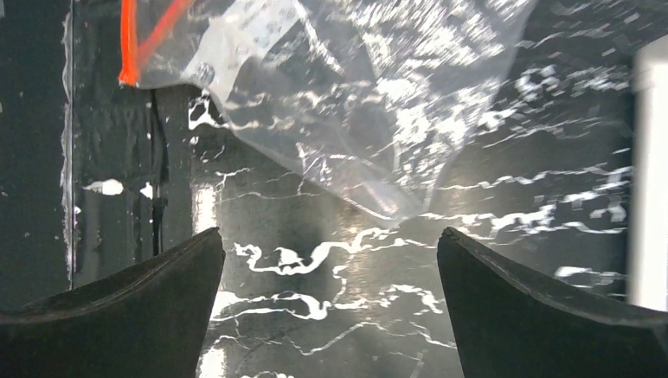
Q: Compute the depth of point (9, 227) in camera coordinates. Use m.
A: 0.293 m
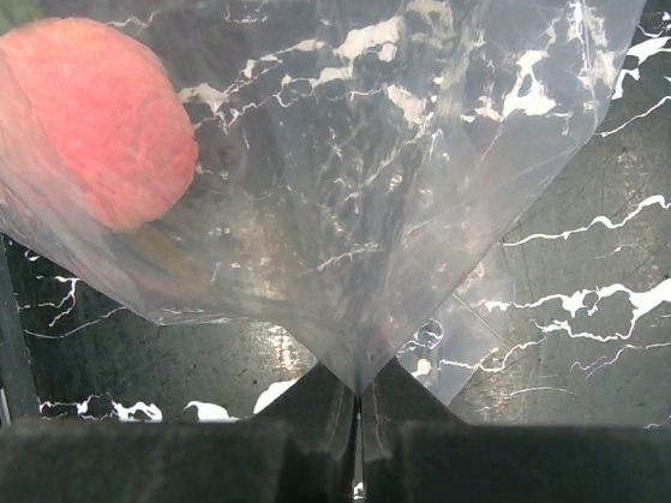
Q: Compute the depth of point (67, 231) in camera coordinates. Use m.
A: 0.219 m
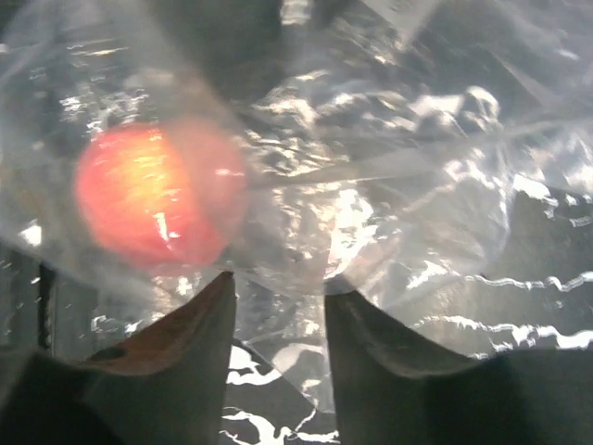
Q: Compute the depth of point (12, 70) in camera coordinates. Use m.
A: 0.204 m
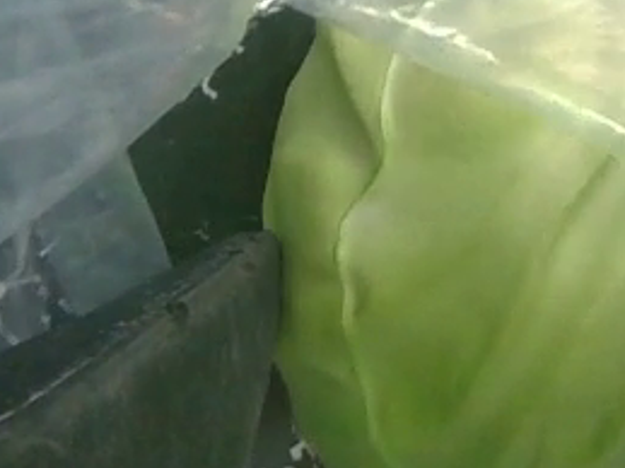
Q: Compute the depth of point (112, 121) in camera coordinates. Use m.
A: 0.169 m
